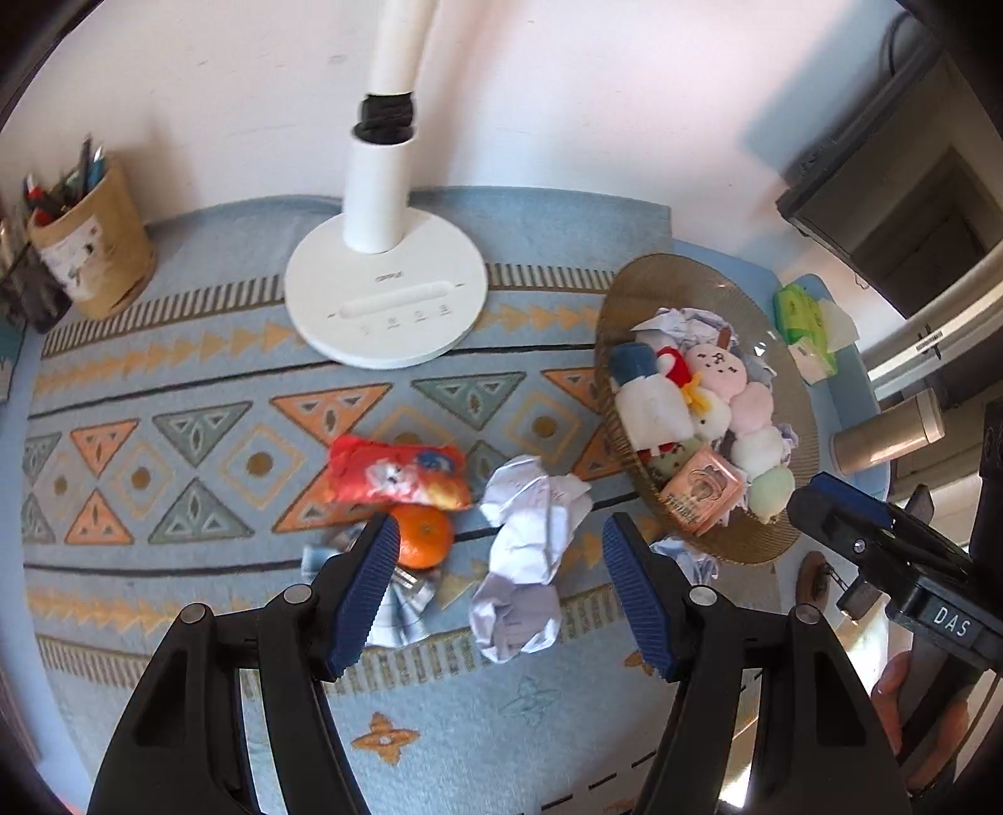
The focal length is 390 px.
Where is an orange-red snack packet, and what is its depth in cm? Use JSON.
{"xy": [367, 471], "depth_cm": 19.9}
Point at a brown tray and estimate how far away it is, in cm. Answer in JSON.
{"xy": [652, 281], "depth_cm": 29.4}
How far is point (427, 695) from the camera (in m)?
0.193
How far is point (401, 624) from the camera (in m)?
0.197
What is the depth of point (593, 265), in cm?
35.9
